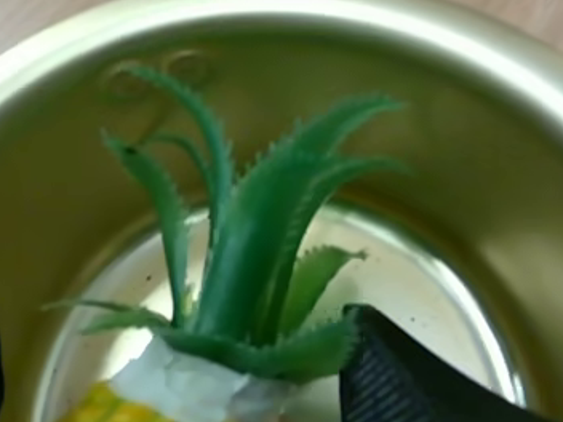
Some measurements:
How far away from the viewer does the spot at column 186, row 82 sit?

approximately 14.0 centimetres

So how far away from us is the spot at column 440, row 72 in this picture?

approximately 11.9 centimetres

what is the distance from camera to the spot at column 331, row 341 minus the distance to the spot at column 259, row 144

approximately -4.8 centimetres

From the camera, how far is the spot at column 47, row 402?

approximately 16.1 centimetres

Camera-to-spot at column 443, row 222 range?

approximately 16.0 centimetres

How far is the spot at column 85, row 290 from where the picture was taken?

approximately 17.1 centimetres

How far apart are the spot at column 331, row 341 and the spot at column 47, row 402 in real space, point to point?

approximately 9.1 centimetres

